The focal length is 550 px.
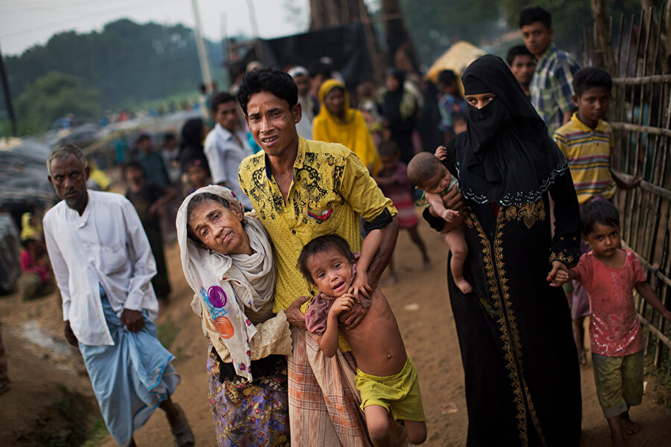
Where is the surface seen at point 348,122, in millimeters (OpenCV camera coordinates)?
(148, -1149, 6223)

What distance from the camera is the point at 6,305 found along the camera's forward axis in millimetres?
10695

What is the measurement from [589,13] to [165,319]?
11.1m

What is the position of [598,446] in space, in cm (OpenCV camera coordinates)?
(155, 132, 324)

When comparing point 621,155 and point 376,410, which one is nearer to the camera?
point 376,410

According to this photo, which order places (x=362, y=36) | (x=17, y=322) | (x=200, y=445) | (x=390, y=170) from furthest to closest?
(x=362, y=36) > (x=17, y=322) > (x=390, y=170) > (x=200, y=445)

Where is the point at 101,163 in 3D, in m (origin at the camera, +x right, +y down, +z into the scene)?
(-13.84, -3.58, 32.53)

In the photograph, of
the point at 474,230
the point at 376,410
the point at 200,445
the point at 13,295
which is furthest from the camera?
the point at 13,295

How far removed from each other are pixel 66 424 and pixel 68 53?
52038 mm

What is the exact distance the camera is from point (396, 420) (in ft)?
8.60

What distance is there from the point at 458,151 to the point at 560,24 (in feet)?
40.4

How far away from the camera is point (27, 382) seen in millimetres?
5469

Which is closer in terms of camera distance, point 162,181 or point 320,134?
point 320,134

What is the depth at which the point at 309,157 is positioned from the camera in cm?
255

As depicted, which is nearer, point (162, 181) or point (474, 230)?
point (474, 230)

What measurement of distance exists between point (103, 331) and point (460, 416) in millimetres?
2594

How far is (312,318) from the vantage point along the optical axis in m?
2.46

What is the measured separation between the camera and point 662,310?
3074 millimetres

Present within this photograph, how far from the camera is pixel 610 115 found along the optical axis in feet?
16.5

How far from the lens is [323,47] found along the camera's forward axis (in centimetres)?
1366

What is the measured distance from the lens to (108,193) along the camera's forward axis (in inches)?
150

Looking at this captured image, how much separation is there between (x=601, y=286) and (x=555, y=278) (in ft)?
1.73

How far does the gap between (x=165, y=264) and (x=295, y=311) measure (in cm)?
608
